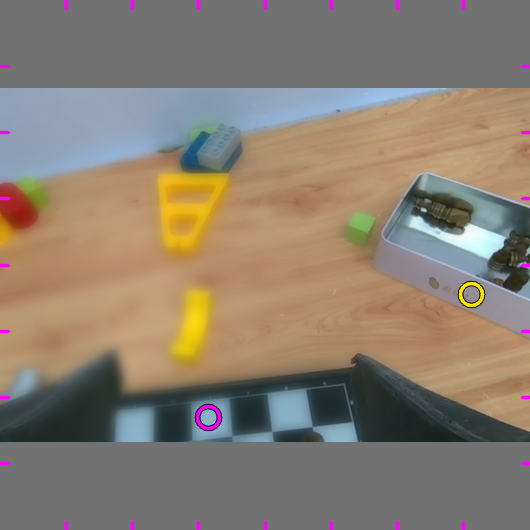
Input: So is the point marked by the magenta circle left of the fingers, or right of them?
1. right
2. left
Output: 2. left
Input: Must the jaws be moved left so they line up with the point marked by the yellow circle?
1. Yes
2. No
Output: 2. No
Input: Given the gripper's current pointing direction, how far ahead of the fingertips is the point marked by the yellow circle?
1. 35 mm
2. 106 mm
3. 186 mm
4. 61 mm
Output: 3. 186 mm
